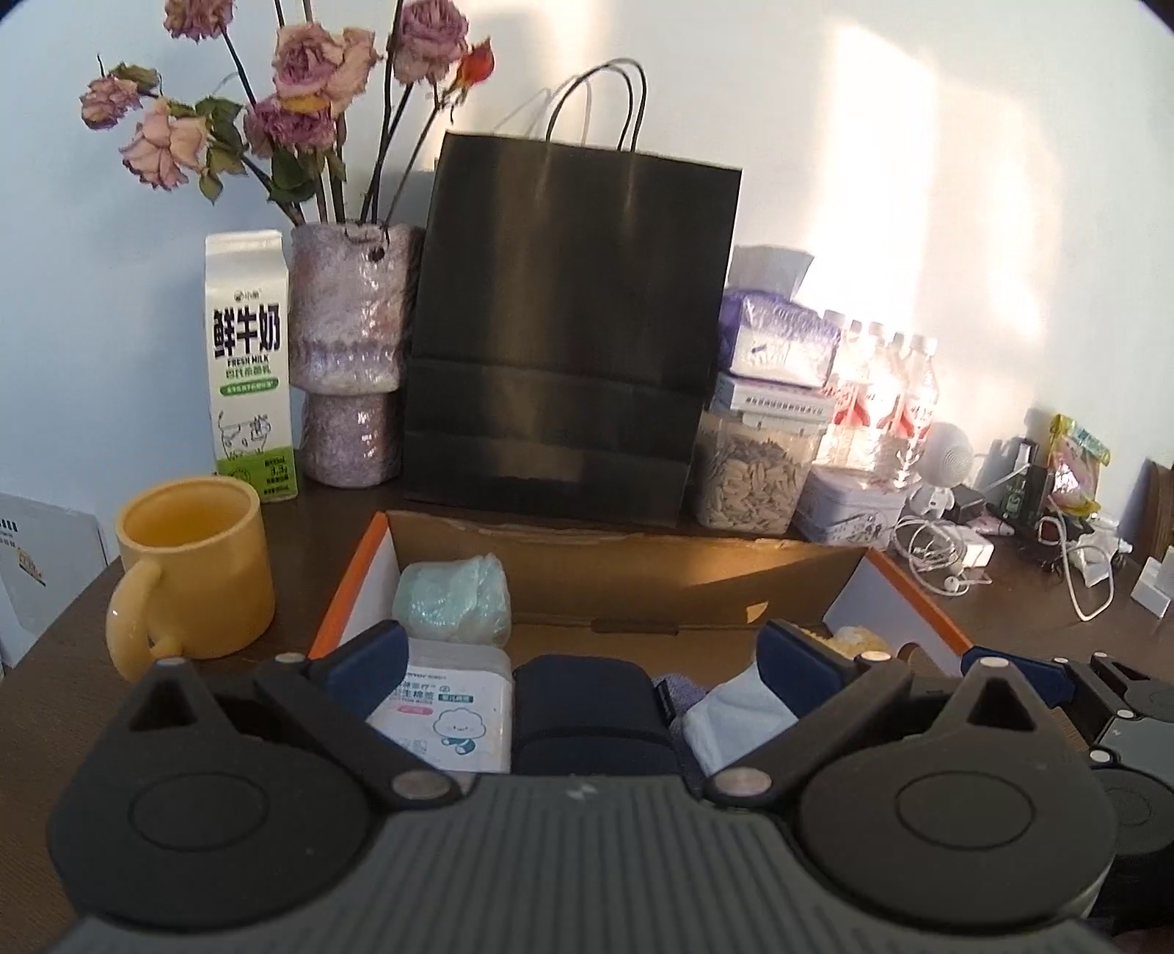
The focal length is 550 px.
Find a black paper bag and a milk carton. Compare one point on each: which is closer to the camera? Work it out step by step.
Black paper bag: pixel (572, 269), depth: about 42.1 cm
Milk carton: pixel (246, 279), depth: about 34.6 cm
Depths: 34.6 < 42.1
Answer: milk carton
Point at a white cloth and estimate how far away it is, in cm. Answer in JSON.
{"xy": [739, 717], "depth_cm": 23.0}
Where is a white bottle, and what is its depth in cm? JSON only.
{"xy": [919, 405], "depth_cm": 54.5}
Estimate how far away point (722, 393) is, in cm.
43.6
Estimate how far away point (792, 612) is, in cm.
36.3
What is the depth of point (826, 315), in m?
0.517
